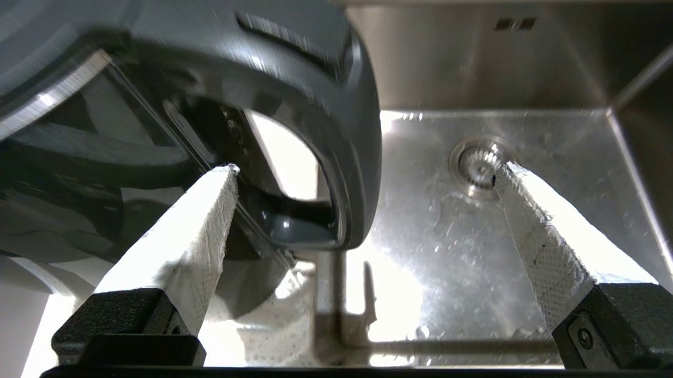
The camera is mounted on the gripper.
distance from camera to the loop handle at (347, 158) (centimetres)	9.4
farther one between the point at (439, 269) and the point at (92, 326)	point at (439, 269)
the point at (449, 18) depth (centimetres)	42.0
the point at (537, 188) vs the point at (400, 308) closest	point at (537, 188)
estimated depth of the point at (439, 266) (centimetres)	49.0
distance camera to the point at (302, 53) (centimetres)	7.2
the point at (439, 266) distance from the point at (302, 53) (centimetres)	46.6
